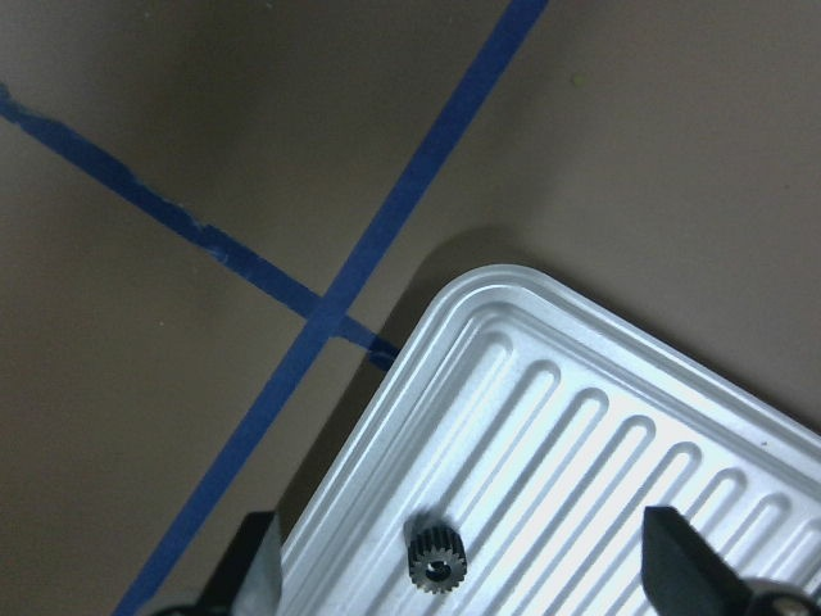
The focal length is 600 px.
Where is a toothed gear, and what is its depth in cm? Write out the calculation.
Pixel: (438, 561)
Endpoints: (433, 528), (441, 592)
Size in pixels = sqrt((441 - 433)^2 + (592 - 528)^2) = 64 px
Real size ≈ 2.4 cm
Distance = focal length * real size / size in pixels = 600 * 2.4 / 64 = 22.5 cm
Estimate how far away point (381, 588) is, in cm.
23.8
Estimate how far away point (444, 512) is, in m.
0.229
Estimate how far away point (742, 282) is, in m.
0.206
